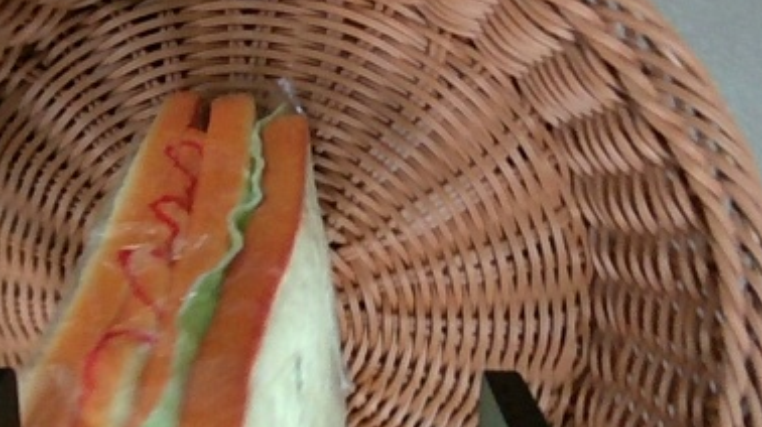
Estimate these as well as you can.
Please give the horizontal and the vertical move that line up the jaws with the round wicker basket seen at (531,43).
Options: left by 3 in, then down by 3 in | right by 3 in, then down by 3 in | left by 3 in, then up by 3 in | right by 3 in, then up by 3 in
right by 3 in, then up by 3 in

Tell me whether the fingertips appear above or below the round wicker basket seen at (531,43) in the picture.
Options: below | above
below

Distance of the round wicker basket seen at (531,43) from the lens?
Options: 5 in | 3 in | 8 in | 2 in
8 in

